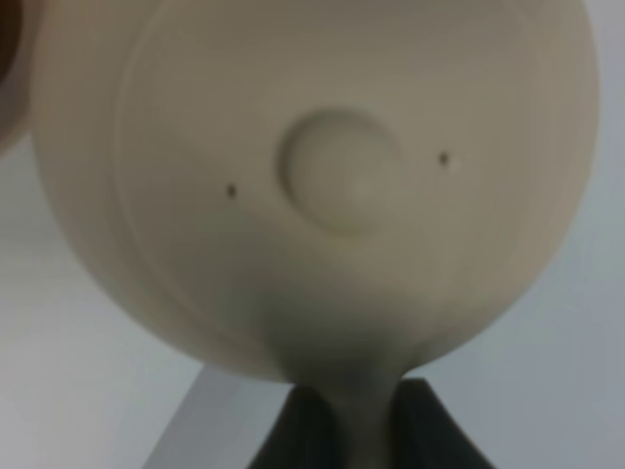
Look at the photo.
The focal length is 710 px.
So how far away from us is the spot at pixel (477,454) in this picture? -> ~3.5 inches
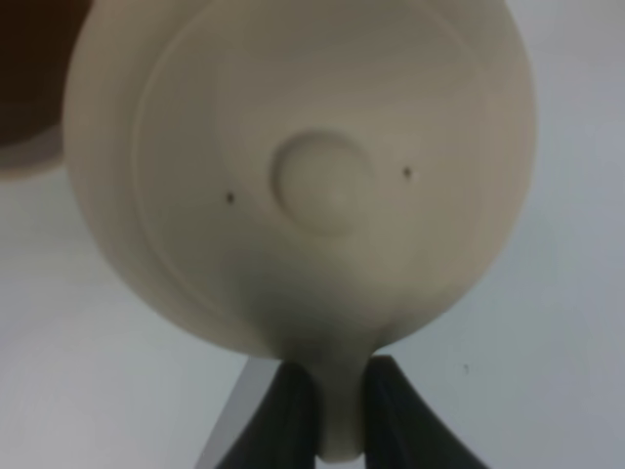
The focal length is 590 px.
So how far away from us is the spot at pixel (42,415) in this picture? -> ~11.1 inches
